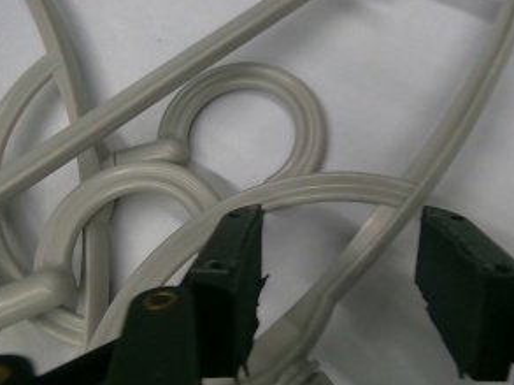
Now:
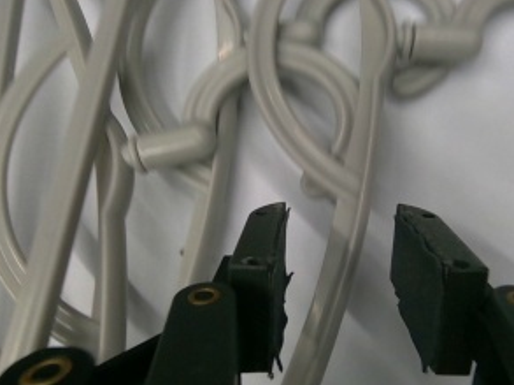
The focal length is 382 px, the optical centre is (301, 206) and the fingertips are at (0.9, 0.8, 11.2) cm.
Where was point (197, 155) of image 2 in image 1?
[52, 303]
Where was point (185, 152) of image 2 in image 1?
[37, 302]
